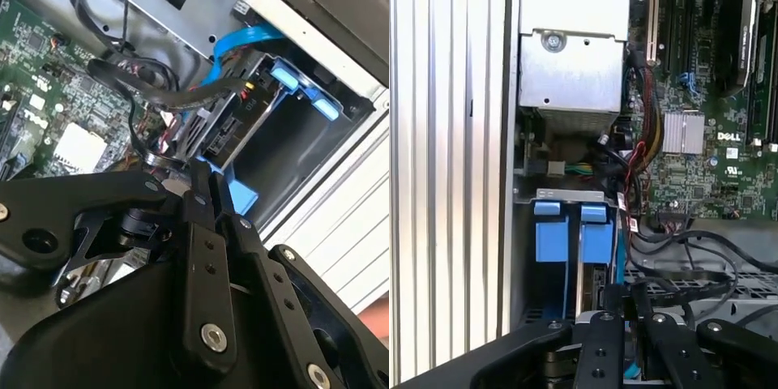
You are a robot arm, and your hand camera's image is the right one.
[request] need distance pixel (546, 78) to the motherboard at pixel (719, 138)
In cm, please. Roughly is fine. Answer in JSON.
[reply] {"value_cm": 23}
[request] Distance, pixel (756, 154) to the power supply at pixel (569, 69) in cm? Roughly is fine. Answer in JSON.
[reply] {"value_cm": 26}
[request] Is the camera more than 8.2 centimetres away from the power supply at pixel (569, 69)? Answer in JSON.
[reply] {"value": true}
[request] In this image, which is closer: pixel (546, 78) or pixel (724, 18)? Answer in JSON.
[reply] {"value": "pixel (546, 78)"}
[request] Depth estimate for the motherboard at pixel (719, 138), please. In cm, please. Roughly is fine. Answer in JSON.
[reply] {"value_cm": 35}
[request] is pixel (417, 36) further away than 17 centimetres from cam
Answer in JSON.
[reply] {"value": true}
